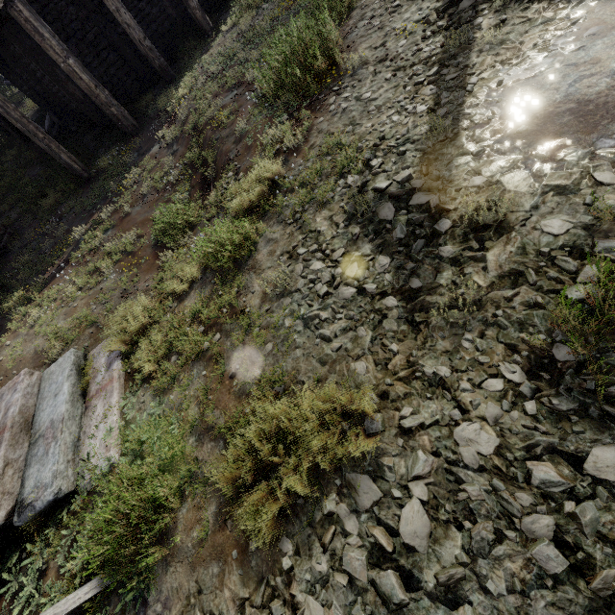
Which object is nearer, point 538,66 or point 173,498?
point 173,498

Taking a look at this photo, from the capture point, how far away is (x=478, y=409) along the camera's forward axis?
2281mm

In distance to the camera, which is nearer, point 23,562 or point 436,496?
point 436,496

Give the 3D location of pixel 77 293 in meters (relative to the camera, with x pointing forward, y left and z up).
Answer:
(7.14, 5.34, 0.32)

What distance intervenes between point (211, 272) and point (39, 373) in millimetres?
3513

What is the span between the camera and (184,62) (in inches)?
445

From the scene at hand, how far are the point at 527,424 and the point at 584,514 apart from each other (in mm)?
522

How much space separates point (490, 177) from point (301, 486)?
343cm

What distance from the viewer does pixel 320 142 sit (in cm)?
488

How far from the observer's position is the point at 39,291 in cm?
786

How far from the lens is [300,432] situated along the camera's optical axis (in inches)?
110

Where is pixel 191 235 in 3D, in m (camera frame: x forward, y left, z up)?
(6.06, 2.28, 1.41)

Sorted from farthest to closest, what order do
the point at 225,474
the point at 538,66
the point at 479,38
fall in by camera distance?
the point at 479,38
the point at 538,66
the point at 225,474

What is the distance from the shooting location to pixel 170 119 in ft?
33.1

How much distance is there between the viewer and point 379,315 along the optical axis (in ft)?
9.90

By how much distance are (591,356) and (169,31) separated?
16.2m

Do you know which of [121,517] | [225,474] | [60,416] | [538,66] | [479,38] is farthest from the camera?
[60,416]

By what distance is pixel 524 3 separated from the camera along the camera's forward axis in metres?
4.04

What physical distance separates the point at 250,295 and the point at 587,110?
4006 mm

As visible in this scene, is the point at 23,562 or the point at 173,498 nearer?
the point at 173,498

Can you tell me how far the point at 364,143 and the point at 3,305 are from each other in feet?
31.2

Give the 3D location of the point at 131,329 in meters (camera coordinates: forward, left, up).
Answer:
(4.92, 2.82, -0.35)

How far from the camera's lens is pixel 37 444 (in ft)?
14.2
